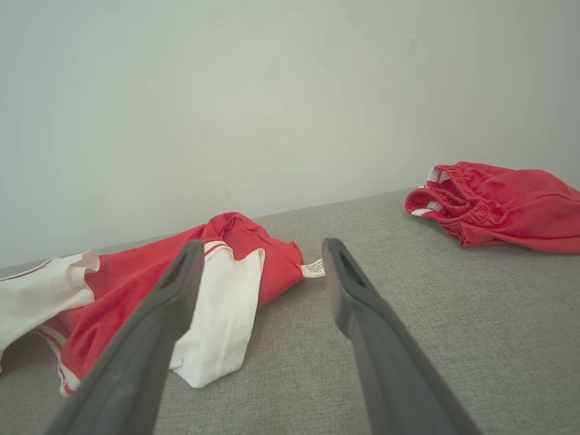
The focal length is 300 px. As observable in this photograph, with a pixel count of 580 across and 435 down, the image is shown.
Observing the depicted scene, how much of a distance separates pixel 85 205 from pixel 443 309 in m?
0.696

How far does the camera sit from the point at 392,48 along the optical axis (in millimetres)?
538

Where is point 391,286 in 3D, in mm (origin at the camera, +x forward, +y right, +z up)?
(265, 91, -62)

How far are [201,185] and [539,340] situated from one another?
0.569m

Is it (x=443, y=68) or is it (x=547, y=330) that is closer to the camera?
(x=547, y=330)

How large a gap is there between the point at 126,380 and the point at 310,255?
0.920ft

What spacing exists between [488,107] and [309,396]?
2.035ft

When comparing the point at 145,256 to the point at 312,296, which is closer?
the point at 312,296

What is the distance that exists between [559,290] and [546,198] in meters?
0.086

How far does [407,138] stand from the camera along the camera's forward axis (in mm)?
596

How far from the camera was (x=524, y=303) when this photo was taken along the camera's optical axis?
0.752ft

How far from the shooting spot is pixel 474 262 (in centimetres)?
27.9

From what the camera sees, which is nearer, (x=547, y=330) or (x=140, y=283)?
(x=547, y=330)

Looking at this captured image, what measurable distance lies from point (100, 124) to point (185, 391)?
0.561m

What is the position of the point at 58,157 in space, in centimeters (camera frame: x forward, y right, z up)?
(58.5, -47.6, 12.5)

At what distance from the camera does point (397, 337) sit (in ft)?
0.231

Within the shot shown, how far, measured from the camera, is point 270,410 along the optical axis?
18.3 cm

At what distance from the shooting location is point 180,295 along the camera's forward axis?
83 mm

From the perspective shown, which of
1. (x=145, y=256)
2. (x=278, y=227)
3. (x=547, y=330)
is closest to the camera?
(x=547, y=330)

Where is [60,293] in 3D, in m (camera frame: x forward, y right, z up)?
(0.247, -0.207, -0.068)

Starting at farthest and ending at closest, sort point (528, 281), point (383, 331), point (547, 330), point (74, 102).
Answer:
point (74, 102), point (528, 281), point (547, 330), point (383, 331)

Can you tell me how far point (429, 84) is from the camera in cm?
56.2

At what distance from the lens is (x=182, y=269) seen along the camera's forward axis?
9.3 cm
